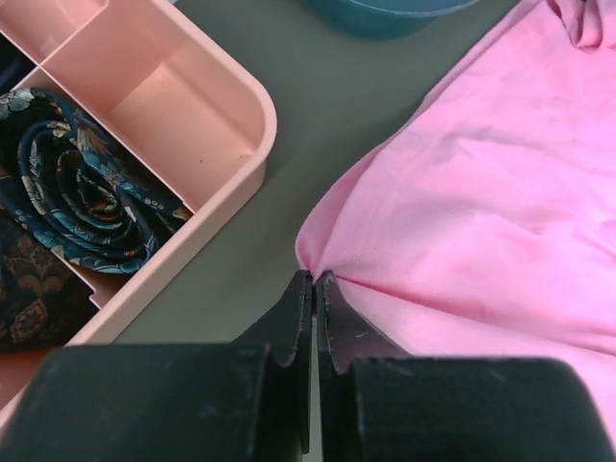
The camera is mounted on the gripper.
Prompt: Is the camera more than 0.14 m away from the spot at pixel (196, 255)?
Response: Yes.

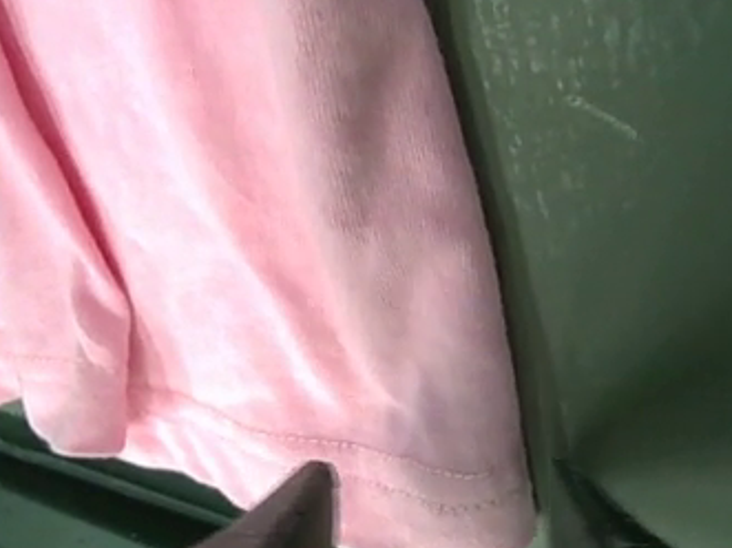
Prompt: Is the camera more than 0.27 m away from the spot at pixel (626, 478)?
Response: No.

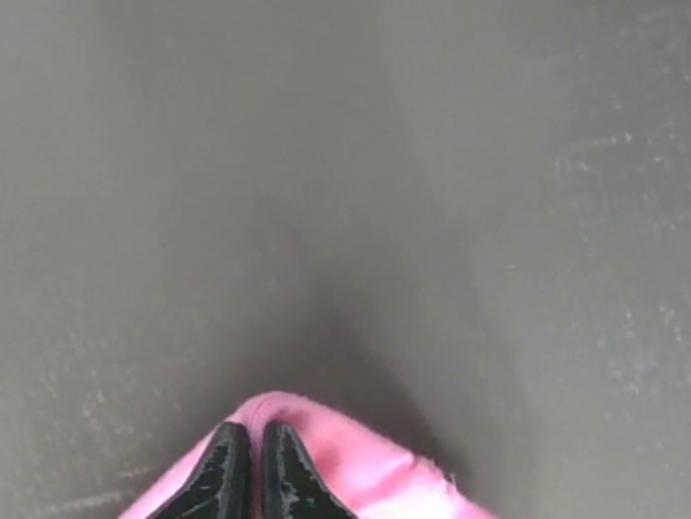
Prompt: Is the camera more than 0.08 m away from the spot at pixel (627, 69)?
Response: Yes.

